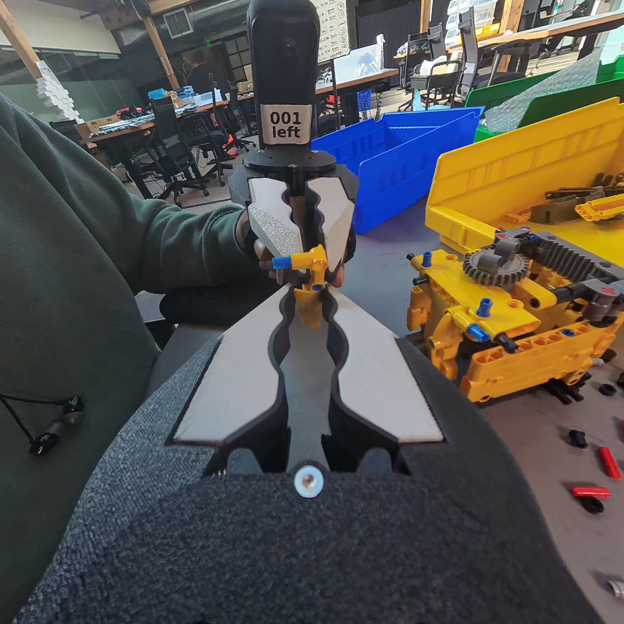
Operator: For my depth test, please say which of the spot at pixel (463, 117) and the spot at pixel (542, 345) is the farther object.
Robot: The spot at pixel (463, 117)
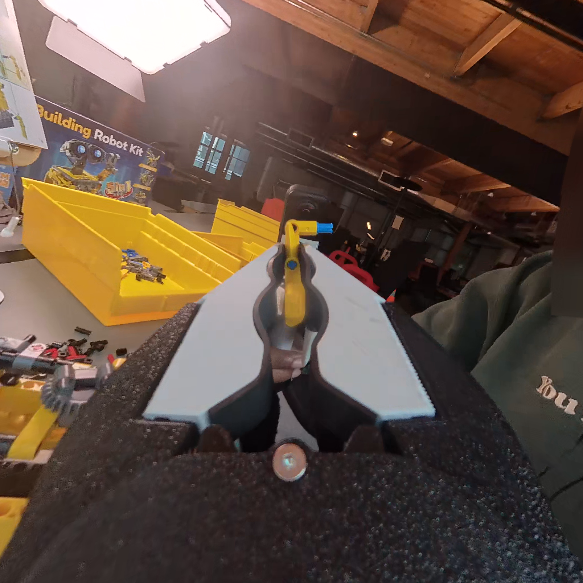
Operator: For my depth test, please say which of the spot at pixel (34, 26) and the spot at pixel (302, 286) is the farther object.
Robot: The spot at pixel (34, 26)
